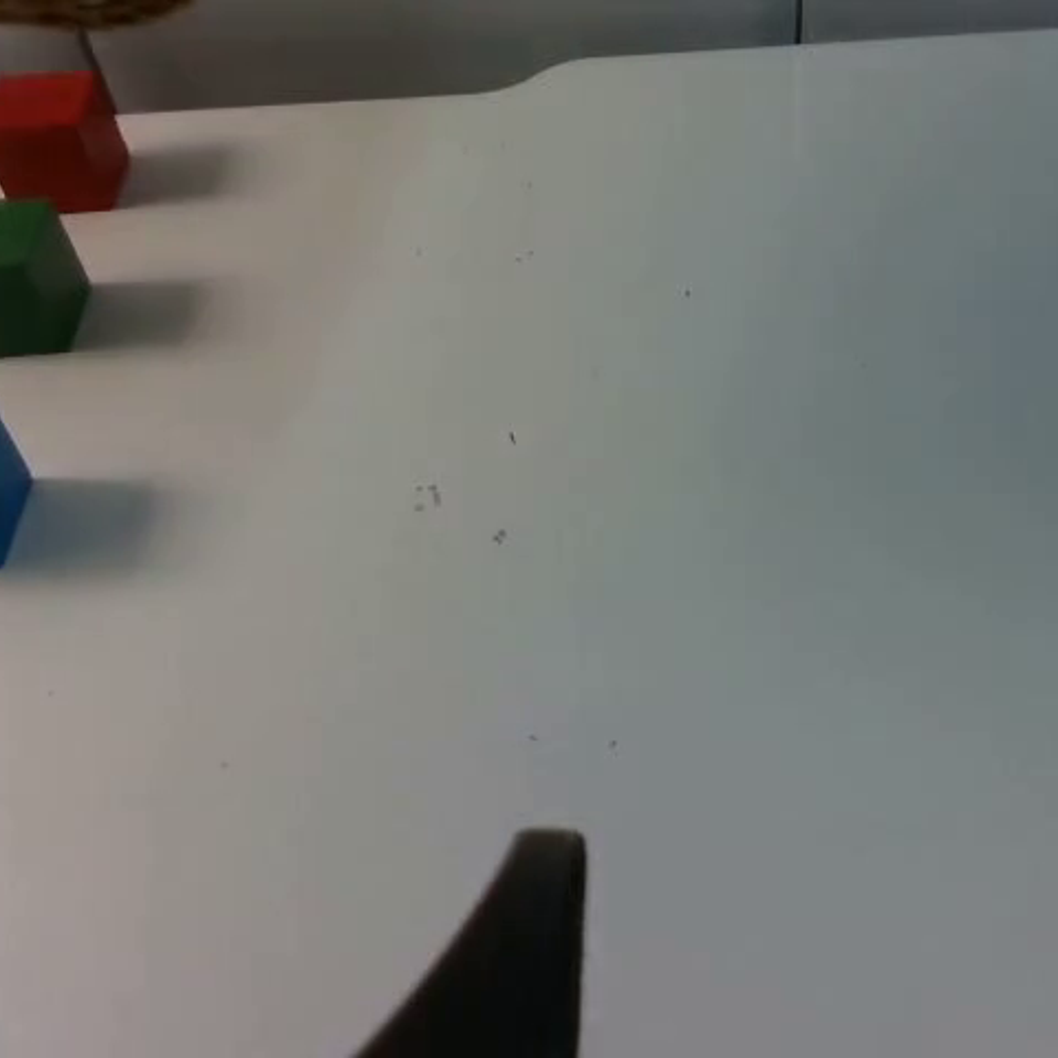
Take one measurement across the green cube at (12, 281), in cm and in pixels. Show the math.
True size ≈ 6.6 cm
Endpoints: (12, 201), (12, 355)
Size in the image = 355 - 201 = 154 px
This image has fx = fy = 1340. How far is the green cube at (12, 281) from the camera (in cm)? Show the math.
Distance = focal length · true size / size in the image = 1340 · 6.6 / 154 = 57.4 cm
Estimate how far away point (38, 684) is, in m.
0.483
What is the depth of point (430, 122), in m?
0.710
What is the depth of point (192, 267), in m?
0.639
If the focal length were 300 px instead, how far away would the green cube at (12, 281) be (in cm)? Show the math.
Distance = focal length · true size / size in the image = 300 · 6.6 / 154 = 12.9 cm
